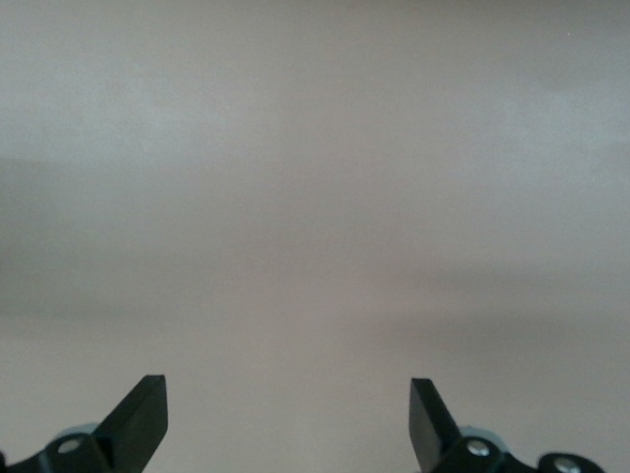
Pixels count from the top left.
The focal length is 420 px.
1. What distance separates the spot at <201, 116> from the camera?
544 mm
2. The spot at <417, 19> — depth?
526 mm
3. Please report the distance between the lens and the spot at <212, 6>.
526 mm
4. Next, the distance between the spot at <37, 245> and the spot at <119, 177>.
150 mm
